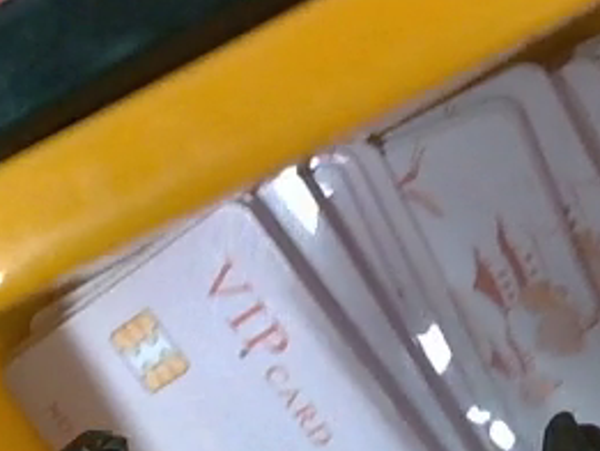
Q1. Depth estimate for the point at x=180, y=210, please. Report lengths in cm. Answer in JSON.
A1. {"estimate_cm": 6.9}

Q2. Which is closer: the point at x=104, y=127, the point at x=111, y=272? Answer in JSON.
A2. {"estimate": "point at x=104, y=127"}

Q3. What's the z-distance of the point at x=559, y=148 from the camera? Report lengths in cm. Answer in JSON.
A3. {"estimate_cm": 12.6}

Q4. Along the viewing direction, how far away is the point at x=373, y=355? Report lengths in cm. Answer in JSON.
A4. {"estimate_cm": 13.4}

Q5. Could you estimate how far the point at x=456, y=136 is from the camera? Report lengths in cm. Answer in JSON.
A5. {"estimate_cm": 12.7}

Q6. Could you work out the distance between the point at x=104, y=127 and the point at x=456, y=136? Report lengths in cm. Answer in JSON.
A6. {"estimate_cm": 7.0}

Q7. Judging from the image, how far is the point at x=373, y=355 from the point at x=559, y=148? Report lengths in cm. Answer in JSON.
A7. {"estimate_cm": 4.0}

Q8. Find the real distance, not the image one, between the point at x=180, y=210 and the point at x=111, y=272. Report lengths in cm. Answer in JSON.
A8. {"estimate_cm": 7.0}

